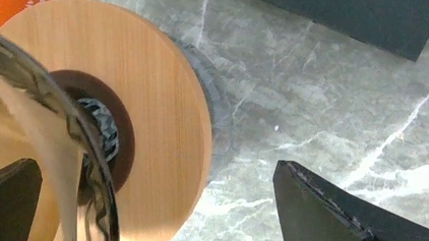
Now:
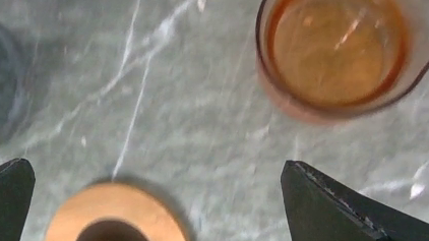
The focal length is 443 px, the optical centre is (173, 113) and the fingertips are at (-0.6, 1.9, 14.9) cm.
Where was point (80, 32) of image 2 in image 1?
[307, 118]
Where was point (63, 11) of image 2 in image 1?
[297, 80]
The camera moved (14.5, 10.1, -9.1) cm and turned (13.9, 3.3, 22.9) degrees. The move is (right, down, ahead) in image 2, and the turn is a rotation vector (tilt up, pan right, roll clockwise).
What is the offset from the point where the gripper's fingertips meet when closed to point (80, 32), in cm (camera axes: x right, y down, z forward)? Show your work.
In image 1: (307, 118)
Lens distortion: small
With the camera's turn undone = (307, 118) rotated by (-13.9, -3.3, -22.9) degrees = (295, 175)
Parallax in x = 295 - 80 = 215 px
Pixels from centre = 295 - 173 = 122 px
Depth = (focal length * move right - pixels from centre * move ahead) / parallax = (443 * 14.5 - 122 * (-9.1)) / 215 = (6423.5 - (-1110.2)) / 215 = 7533.7 / 215 = 35.0 cm
Right of the camera = (x - centre x) * depth / focal length = (80 - 173) * 35.0 / 443 = -7.3 cm
Down from the camera = (y - centre y) * depth / focal length = (32 - 113) * 35.0 / 443 = -6.4 cm
Offset = (right, down, depth) - fingertips = (-7.3, -6.4, 35.0) - (-0.6, 1.9, 14.9) = (-6.7, -8.3, 20.1) cm
Between the fingers? no
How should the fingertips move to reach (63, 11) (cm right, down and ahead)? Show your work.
In image 1: (297, 80)
Lens distortion: small
With the camera's turn undone = (297, 80) rotated by (-13.9, -3.3, -22.9) degrees = (269, 145)
Parallax in x = 269 - 63 = 206 px
Pixels from centre = 269 - 173 = 96 px
Depth = (focal length * move right - pixels from centre * move ahead) / parallax = (443 * 14.5 - 96 * (-9.1)) / 206 = (6423.5 - (-873.6)) / 206 = 7297.1 / 206 = 35.4 cm
Right of the camera = (x - centre x) * depth / focal length = (63 - 173) * 35.4 / 443 = -8.8 cm
Down from the camera = (y - centre y) * depth / focal length = (11 - 113) * 35.4 / 443 = -8.2 cm
Offset = (right, down, depth) - fingertips = (-8.8, -8.2, 35.4) - (-0.6, 1.9, 14.9) = (-8.2, -10.1, 20.5) cm
Between the fingers? no
